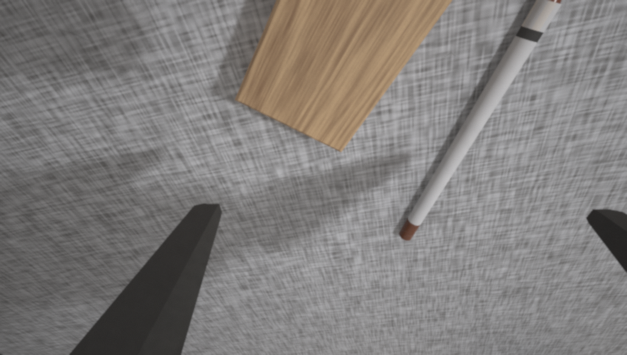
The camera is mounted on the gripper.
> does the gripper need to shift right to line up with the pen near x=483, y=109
Yes.
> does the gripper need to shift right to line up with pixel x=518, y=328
Yes.
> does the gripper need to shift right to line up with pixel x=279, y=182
No.
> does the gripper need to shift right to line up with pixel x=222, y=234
No.
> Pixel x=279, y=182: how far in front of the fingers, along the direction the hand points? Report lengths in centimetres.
~6.1 cm.
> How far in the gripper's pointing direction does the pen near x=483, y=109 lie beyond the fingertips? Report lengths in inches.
~2.2 in.
